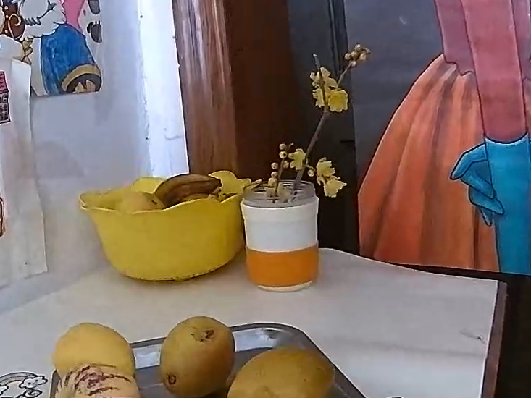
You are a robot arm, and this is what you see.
Can you estimate how wide the orange-white cup actually is (metres)?
approximately 0.075 metres
What's the real length of the orange-white cup, longest dimension (metres)?
approximately 0.106 metres
How far is the yellow bowl from where the picture was taken (metres)?
approximately 0.578 metres
